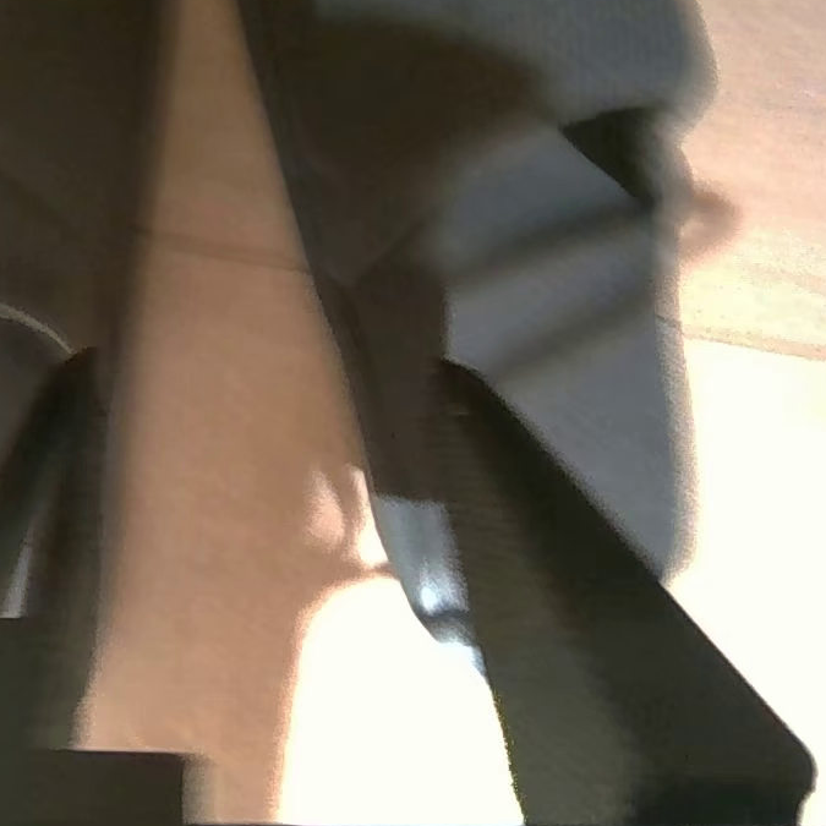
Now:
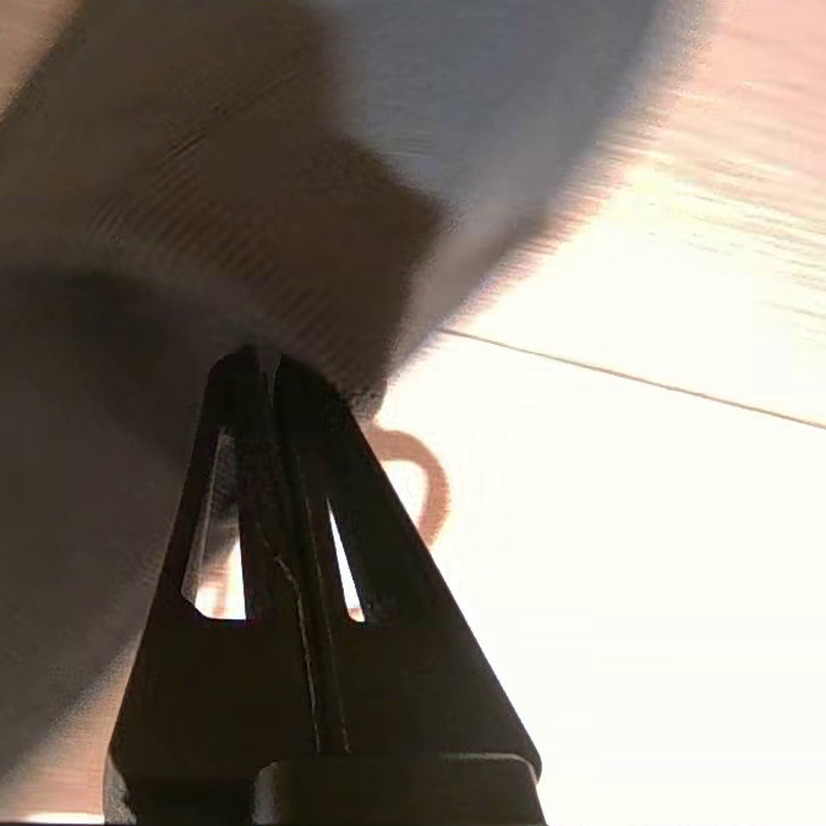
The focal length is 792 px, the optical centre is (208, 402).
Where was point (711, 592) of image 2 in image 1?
out of view
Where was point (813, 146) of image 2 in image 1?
out of view
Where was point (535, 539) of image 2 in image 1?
[747, 504]
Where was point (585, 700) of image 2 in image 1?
[801, 652]
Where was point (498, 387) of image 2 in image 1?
[710, 370]
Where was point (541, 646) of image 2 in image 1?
[756, 602]
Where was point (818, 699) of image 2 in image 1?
out of view
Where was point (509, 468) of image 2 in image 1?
[721, 441]
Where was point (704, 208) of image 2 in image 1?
out of view
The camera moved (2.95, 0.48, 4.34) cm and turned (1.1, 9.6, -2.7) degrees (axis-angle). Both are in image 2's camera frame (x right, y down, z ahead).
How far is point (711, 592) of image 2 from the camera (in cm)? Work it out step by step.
In image 1: out of view, so can't triangulate
Depth ~ 22.9 cm
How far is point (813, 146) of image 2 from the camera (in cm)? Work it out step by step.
In image 1: out of view, so can't triangulate
Depth ~ 19.8 cm
